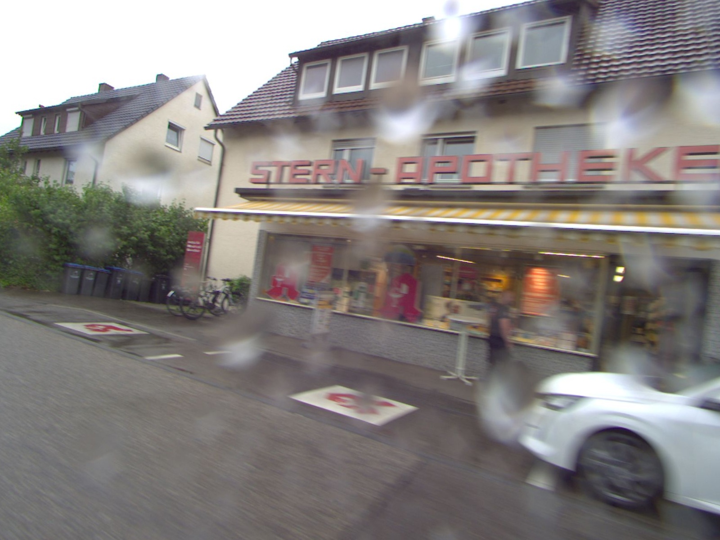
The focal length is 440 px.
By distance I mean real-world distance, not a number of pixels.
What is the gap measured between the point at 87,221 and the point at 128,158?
716 cm

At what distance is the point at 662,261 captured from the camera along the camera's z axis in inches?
298

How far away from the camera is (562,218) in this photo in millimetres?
7289

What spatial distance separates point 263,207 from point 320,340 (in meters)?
3.14

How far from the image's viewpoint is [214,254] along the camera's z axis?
48.5 feet

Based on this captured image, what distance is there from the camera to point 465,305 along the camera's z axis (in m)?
9.16

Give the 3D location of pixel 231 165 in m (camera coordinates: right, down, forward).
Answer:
(-4.37, -3.39, 14.88)

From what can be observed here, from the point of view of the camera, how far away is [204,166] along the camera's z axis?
23.3m

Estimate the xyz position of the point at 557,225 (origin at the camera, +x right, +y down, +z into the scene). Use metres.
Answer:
(3.10, -0.67, 7.21)

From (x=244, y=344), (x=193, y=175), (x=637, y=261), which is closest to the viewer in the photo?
(x=637, y=261)

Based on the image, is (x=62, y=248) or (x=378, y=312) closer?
(x=378, y=312)

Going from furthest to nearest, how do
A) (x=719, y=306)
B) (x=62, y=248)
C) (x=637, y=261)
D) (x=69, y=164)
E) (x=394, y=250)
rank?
(x=69, y=164), (x=62, y=248), (x=394, y=250), (x=637, y=261), (x=719, y=306)

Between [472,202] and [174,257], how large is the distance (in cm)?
1212

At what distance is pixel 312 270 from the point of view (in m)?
10.8

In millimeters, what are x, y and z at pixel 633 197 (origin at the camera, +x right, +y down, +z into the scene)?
(4169, -1054, 7085)

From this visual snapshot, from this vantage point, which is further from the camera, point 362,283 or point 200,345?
point 362,283

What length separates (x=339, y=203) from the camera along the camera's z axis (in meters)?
9.98

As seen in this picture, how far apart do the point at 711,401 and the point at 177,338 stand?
26.4 feet

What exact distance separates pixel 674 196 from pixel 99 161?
2004 centimetres

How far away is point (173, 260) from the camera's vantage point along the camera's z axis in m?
17.8

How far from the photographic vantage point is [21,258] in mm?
12380

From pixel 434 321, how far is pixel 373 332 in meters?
1.31

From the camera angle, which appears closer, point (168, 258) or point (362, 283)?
point (362, 283)
